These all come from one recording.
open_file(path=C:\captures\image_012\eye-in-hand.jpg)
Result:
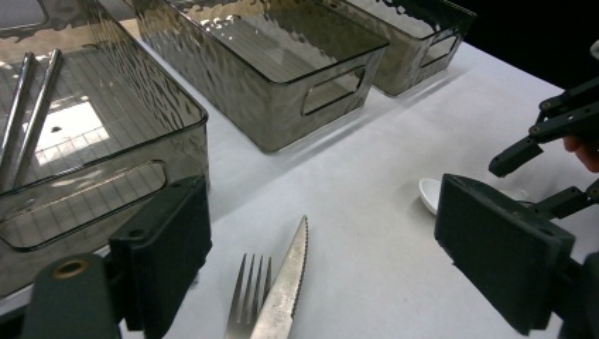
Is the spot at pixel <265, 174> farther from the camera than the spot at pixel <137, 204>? Yes.
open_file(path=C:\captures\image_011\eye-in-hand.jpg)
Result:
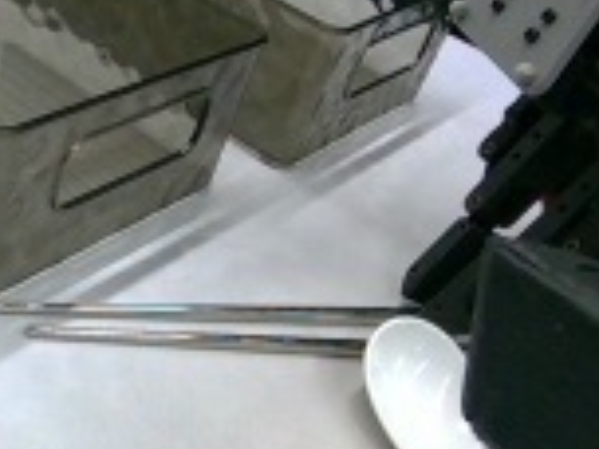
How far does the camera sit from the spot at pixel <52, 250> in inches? 12.1
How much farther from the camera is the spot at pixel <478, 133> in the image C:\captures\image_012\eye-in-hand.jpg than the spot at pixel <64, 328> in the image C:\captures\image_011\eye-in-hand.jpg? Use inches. 2.5
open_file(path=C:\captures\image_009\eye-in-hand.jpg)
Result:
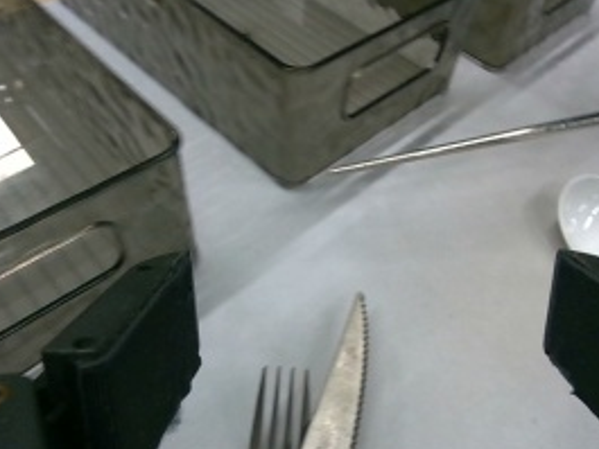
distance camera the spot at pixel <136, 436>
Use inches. 2.8
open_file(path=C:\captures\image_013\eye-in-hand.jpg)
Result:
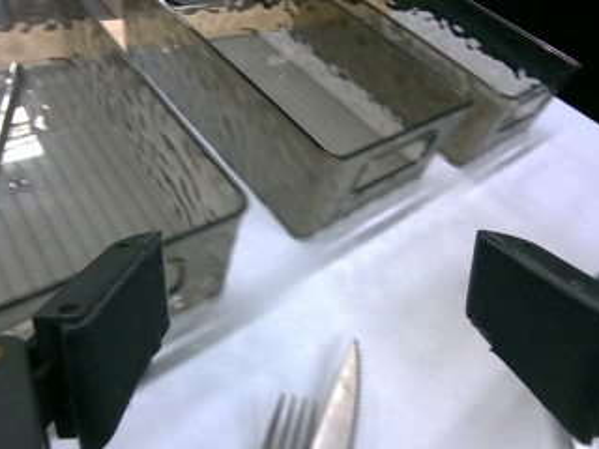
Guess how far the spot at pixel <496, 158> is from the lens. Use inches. 16.0
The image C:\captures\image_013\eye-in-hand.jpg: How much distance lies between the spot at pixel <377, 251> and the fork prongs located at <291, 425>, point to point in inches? 5.2
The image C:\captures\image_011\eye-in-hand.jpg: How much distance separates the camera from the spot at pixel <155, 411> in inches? 11.0
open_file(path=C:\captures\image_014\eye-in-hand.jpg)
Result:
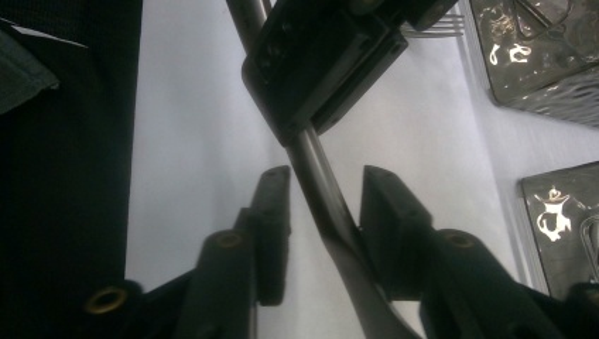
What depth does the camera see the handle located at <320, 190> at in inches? 2.9
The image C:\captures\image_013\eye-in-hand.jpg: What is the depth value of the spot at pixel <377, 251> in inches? 11.3
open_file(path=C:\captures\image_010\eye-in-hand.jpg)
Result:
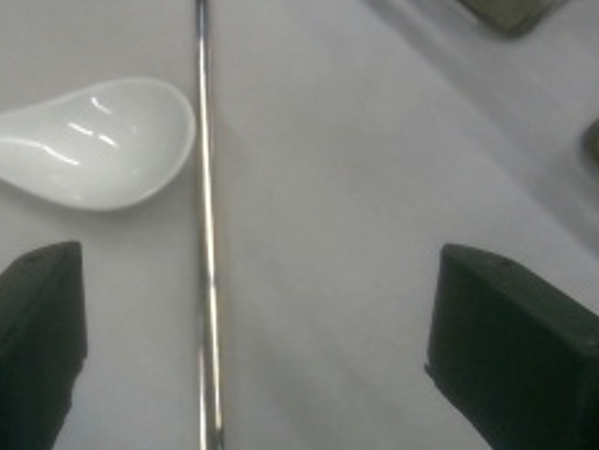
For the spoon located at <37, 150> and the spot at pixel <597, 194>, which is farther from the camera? spot at pixel <597, 194>
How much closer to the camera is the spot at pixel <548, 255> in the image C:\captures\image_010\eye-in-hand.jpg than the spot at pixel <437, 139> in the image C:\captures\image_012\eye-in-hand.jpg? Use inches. 6.0
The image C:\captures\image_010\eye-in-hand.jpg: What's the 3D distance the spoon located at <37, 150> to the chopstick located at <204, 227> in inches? 2.2
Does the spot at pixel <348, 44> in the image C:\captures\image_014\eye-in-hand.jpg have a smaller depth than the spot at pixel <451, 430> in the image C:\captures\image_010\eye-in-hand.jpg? Yes.
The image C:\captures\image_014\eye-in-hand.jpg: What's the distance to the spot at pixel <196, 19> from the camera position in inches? 5.6
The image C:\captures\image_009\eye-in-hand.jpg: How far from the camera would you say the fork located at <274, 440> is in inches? 7.3
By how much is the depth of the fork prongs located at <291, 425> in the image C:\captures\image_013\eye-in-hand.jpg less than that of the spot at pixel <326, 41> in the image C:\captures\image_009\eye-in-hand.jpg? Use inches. 6.1
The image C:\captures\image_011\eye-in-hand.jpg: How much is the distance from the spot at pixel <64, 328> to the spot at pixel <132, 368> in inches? 1.1
